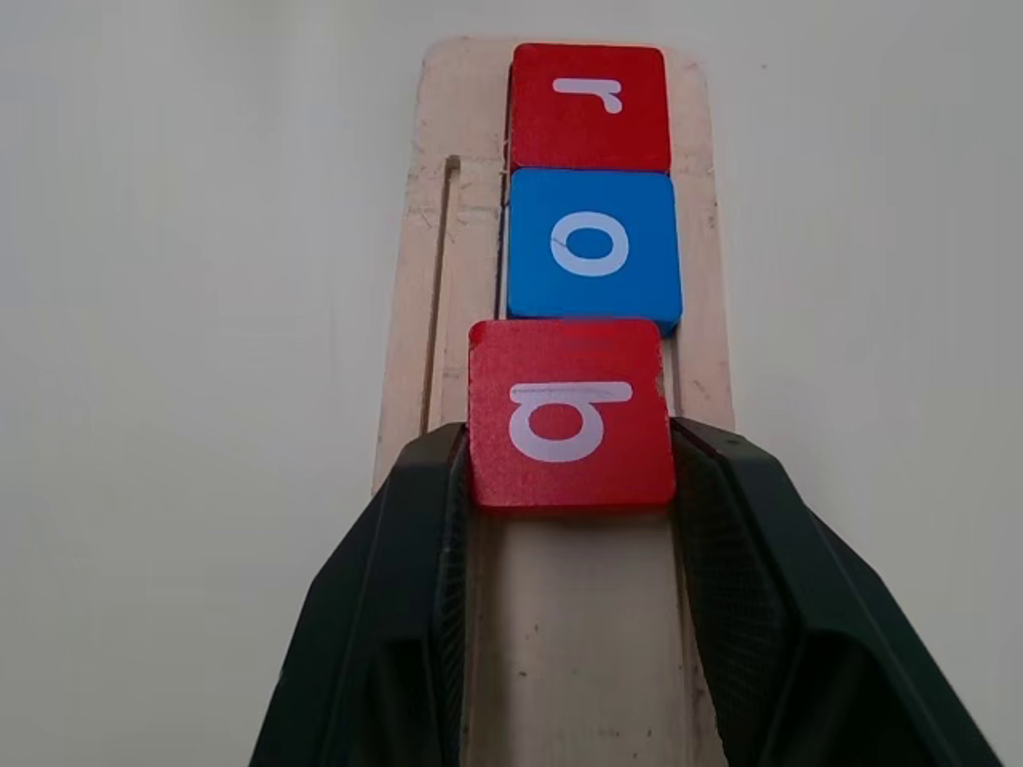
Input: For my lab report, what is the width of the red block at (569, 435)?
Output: 0.029 m
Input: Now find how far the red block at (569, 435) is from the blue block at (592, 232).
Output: 0.041 m
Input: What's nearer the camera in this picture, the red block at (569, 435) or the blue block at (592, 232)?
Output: the red block
